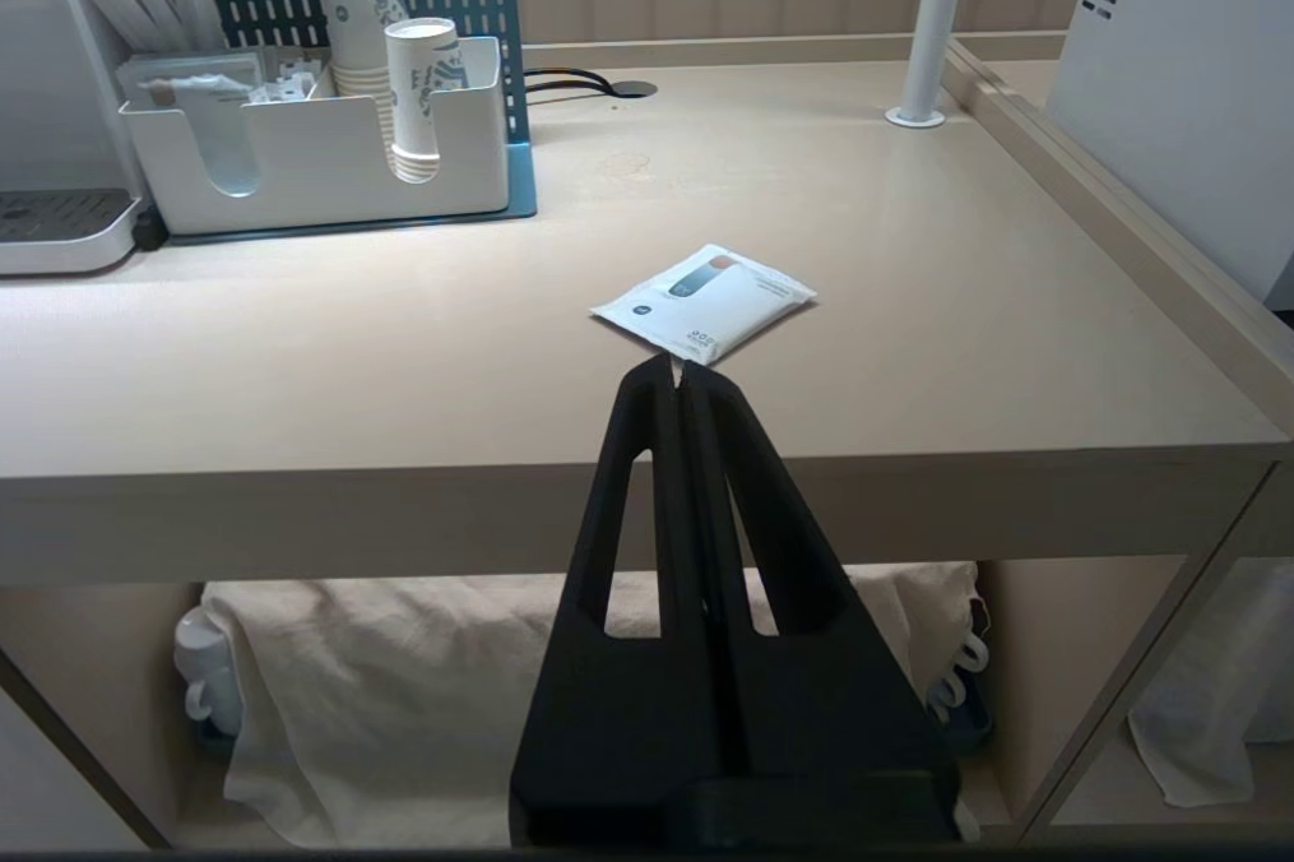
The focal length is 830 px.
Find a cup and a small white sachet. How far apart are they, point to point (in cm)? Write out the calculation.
Cup: at (426, 52), depth ~ 61.1 cm
Small white sachet: at (720, 295), depth ~ 56.9 cm
Offset in the image plane ~ 28.1 cm
Depth offset = 61.1 - 56.9 = 4.2 cm
Total distance = sqrt(offset in the image plane**2 + depth offset**2) = sqrt(28.1**2 + 4.2**2) = 28.4 cm
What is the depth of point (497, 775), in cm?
81.5
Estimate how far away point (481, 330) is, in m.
0.556
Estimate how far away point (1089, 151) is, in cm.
70.2
